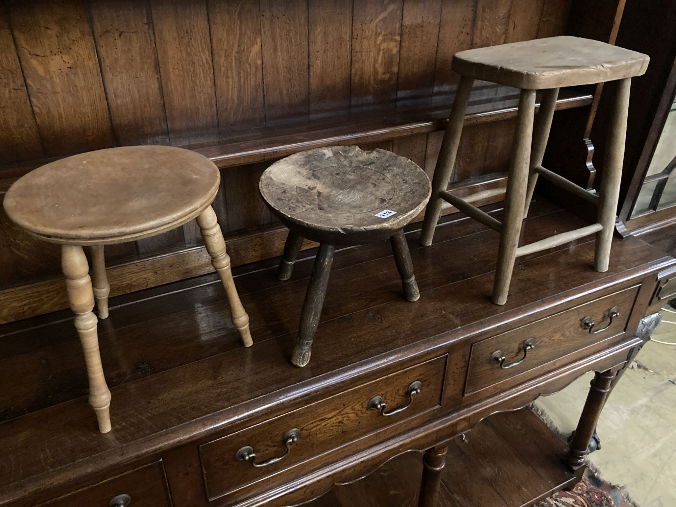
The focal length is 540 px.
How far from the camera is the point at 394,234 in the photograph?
0.97 m

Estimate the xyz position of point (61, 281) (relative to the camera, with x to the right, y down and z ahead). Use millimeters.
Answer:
(-583, 58, 1134)

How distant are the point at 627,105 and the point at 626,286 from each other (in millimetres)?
443

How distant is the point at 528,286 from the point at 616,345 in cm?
39

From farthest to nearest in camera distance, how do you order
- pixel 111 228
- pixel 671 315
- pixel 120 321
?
pixel 671 315
pixel 120 321
pixel 111 228

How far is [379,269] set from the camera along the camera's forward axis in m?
1.30

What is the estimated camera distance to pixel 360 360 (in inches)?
40.6

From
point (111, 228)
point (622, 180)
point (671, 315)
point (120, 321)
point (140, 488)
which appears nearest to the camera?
point (111, 228)

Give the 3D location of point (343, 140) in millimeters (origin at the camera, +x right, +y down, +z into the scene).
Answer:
(13, -253, 1201)

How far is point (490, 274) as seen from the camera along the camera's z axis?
4.24 ft

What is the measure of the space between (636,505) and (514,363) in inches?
31.9

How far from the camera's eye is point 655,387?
81.0 inches

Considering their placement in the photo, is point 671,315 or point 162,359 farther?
point 671,315

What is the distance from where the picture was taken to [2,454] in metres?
0.85

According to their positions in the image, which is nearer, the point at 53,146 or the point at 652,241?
the point at 53,146

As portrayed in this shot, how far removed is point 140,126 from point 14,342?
501 mm

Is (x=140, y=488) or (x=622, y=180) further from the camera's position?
(x=622, y=180)

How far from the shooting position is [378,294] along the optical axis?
121 centimetres

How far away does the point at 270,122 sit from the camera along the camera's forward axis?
1.25 meters

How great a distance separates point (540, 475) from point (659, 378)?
0.79m

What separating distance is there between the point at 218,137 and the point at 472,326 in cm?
68

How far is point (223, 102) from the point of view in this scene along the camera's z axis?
117 centimetres

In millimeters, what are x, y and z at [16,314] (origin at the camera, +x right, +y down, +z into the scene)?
(-669, 126, 1120)
